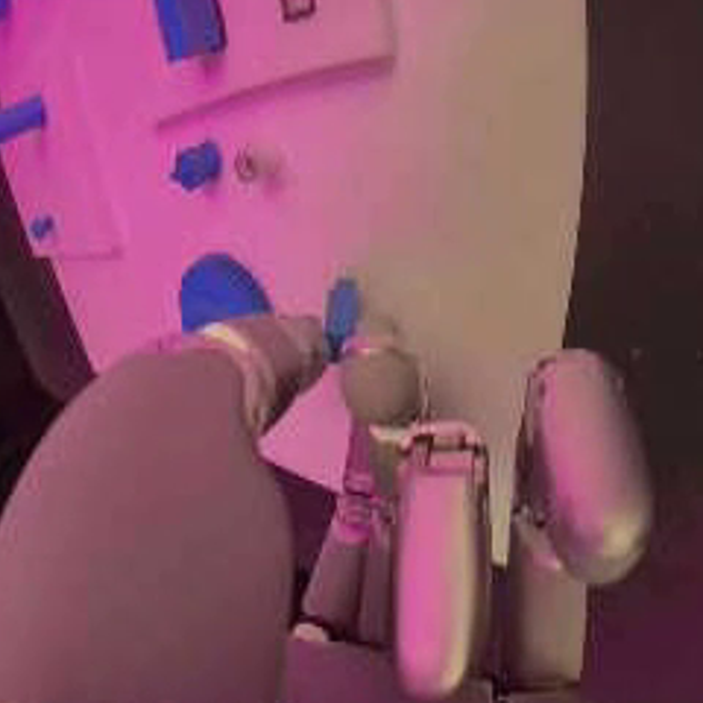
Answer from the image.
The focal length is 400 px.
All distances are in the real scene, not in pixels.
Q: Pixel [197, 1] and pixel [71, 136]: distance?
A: 13.7 centimetres.
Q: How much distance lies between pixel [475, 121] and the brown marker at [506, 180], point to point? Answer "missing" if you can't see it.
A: missing
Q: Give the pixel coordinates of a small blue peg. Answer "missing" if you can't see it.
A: [341, 311]
